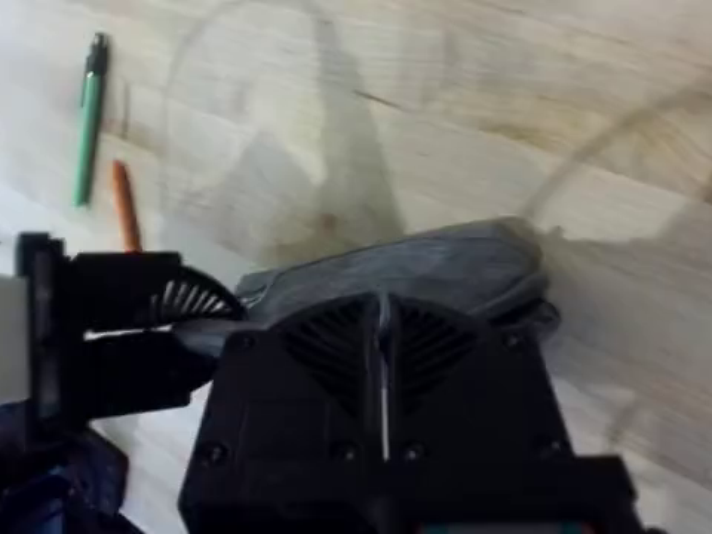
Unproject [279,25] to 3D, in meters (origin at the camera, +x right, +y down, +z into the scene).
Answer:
(-0.049, -0.156, 0.350)

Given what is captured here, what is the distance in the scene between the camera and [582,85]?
0.270 meters

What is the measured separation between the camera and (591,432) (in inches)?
11.89

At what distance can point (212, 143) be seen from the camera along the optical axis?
15.59 inches

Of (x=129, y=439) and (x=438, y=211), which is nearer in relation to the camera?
(x=438, y=211)

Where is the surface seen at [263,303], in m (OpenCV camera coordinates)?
(-0.055, 0.021, 0.323)

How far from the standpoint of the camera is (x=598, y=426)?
300 millimetres

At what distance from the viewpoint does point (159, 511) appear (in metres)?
0.513

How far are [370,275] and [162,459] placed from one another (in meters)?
0.320

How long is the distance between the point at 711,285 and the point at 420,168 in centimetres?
16.4

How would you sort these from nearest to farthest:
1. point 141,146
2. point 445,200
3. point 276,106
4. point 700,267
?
point 700,267 → point 445,200 → point 276,106 → point 141,146

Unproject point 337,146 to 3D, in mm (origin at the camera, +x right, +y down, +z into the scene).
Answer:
(-12, -77, 346)

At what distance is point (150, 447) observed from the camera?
0.501m

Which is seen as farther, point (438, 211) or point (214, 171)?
point (214, 171)

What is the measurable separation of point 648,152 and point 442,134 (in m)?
0.108

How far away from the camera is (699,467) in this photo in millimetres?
278

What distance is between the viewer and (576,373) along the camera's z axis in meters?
0.300

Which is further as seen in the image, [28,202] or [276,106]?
[28,202]

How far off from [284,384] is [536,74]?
225 millimetres

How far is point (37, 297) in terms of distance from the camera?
25.8 cm

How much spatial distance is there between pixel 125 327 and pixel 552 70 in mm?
262

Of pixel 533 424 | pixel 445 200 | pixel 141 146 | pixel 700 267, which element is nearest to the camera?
pixel 533 424

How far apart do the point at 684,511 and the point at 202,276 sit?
0.967 ft
